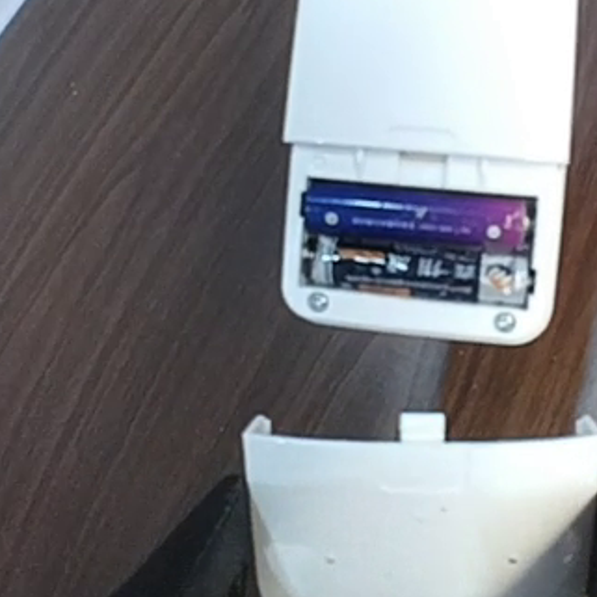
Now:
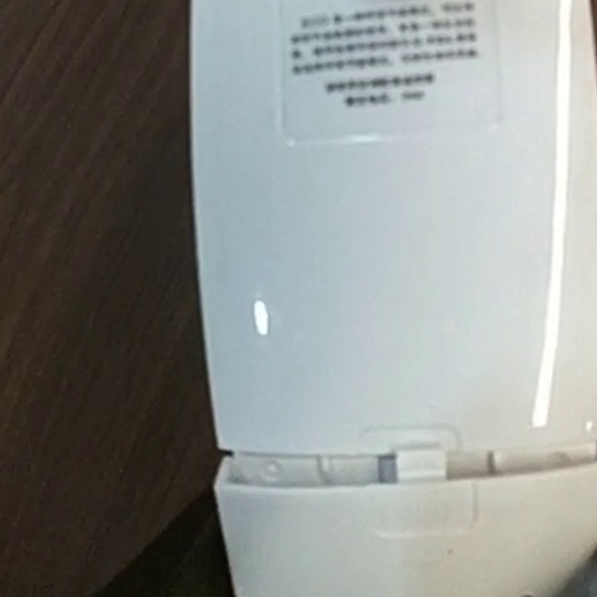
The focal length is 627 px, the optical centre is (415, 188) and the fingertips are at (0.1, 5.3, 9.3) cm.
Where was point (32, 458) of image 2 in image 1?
[134, 417]
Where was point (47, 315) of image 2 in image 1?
[162, 287]
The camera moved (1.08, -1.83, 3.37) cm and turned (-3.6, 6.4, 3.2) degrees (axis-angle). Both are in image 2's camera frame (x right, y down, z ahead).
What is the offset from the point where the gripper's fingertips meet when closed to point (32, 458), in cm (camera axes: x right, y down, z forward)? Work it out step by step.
Same point in image 1: (134, 417)
Lens distortion: too large to triangulate
Estimated depth ≈ 22.5 cm
Right of the camera ≈ -17.0 cm
Down from the camera ≈ 12.0 cm
From the fingertips = (right, down, depth) - fingertips = (-17.0, 12.0, 22.5) - (0.1, 5.3, 9.3) = (-17.1, 6.7, 13.2) cm
Between the fingers? no
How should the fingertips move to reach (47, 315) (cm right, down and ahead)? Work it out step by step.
Same point in image 1: (162, 287)
Lens distortion: too large to triangulate
Estimated depth ≈ 24.9 cm
Right of the camera ≈ -16.8 cm
Down from the camera ≈ 5.8 cm
From the fingertips = (right, down, depth) - fingertips = (-16.8, 5.8, 24.9) - (0.1, 5.3, 9.3) = (-16.9, 0.5, 15.6) cm
Between the fingers? no
